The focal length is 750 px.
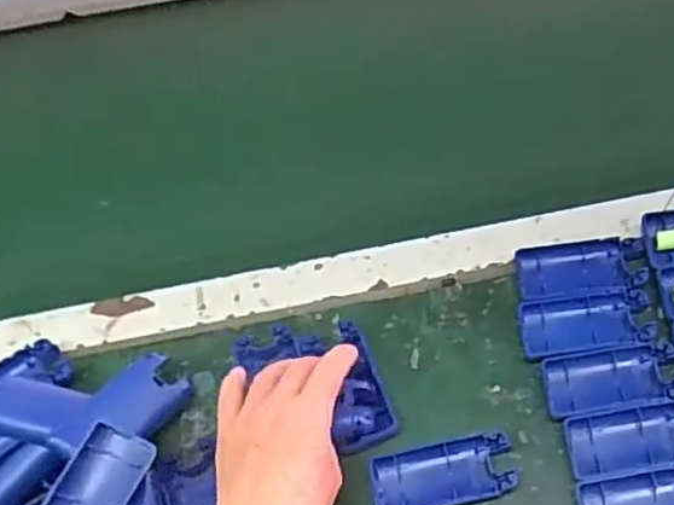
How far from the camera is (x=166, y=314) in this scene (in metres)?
0.598

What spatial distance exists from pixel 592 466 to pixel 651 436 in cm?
4.8

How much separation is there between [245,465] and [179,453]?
0.374 feet

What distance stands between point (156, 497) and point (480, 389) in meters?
0.226

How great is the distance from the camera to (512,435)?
486 millimetres

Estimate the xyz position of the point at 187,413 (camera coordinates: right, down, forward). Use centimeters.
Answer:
(-10.3, 11.7, 55.1)

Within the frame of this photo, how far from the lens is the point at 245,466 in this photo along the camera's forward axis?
438 millimetres

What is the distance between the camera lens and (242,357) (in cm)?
55.9

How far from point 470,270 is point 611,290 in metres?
0.107

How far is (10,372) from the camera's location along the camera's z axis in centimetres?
58.3

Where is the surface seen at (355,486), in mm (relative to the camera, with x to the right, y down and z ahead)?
(12, 156, 490)

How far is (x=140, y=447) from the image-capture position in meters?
0.493

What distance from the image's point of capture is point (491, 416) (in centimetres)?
50.0

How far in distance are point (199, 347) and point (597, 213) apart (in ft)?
1.037

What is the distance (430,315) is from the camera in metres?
0.553

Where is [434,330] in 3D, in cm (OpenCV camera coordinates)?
(7.2, 5.8, 54.5)

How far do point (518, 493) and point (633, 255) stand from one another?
197mm

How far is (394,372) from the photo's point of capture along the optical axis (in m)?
0.535

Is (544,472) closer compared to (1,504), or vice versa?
(544,472)
